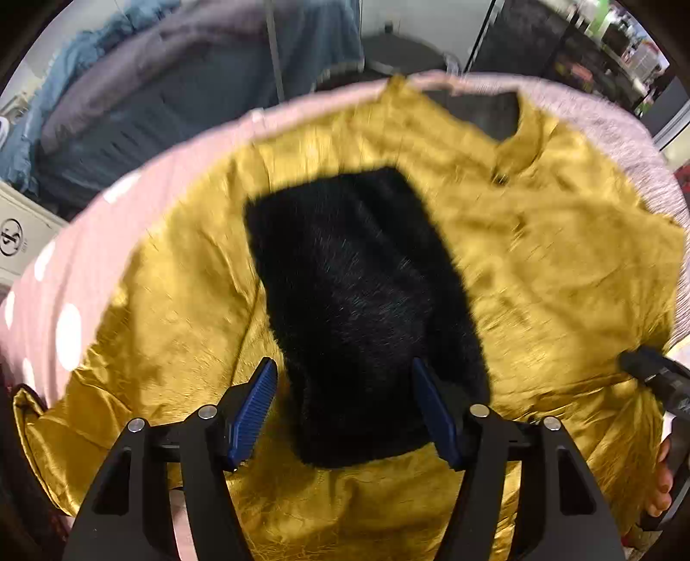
1. Determine the distance from point x=493, y=428 to point x=412, y=439. In inches, please. Roughly is fine.
2
2. Based on this photo, what's the distance between point x=191, y=169 and point x=345, y=367? In inches, please. Roughly is fine.
9
3. Can you tell me whether point x=191, y=169 or point x=412, y=439 is closer to the camera?
point x=412, y=439
4. Along the viewing direction, how far away is point x=345, y=367? In inches, please. Roughly is fine.
4
